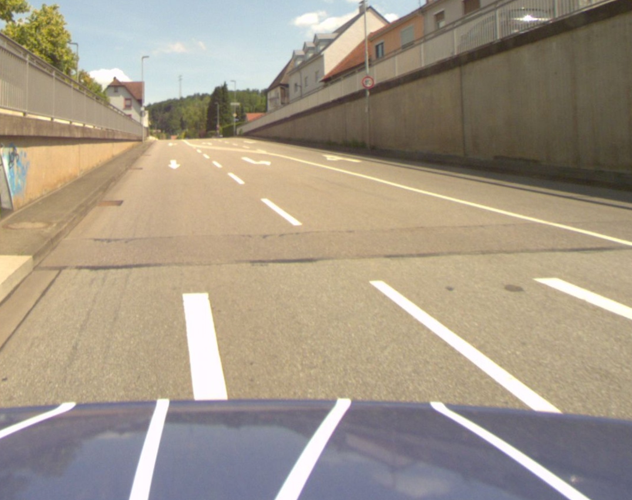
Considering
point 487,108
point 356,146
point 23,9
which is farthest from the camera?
point 356,146

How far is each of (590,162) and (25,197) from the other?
13.0m

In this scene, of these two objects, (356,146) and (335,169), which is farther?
(356,146)

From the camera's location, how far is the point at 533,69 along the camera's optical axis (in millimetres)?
16101

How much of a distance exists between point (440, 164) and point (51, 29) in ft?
83.0

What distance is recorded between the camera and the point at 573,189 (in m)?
13.5

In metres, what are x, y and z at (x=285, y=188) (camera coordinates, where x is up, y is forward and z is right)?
(1.54, 13.93, -0.86)

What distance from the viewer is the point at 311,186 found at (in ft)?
46.3

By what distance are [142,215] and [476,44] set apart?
44.1ft

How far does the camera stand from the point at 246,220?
9598mm

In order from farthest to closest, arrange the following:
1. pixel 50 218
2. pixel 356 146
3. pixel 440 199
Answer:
pixel 356 146 > pixel 440 199 > pixel 50 218

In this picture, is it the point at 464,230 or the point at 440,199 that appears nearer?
the point at 464,230

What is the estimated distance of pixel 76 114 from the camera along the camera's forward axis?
46.0ft

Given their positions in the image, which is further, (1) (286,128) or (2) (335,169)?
(1) (286,128)

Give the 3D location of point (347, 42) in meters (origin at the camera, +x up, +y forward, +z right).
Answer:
(21.48, 55.84, 3.16)

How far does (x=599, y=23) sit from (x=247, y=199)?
8991 mm

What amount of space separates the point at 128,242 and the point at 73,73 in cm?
5323

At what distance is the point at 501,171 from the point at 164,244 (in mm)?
11284

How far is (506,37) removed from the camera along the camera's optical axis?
17.0 m

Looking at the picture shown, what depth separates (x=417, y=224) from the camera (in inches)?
370

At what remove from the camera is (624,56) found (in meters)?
13.4

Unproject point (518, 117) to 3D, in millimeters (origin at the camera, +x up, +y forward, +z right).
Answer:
(3895, 16996, 5471)

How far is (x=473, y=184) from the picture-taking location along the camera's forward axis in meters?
14.5
